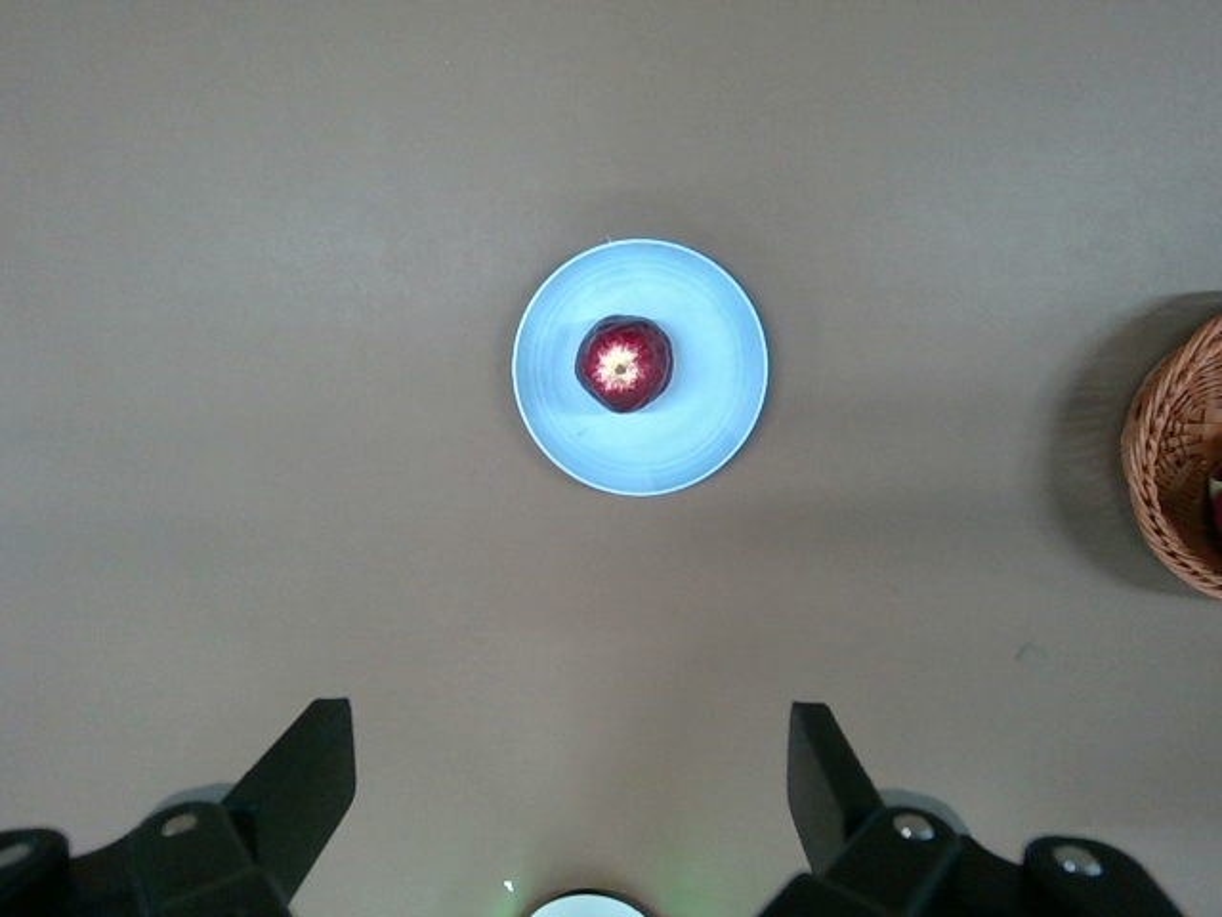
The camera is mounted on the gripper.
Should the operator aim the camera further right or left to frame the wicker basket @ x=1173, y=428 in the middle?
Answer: Right
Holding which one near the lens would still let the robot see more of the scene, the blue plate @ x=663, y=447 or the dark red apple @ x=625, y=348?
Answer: The dark red apple
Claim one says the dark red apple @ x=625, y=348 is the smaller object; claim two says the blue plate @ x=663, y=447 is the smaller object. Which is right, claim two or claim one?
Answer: Claim one
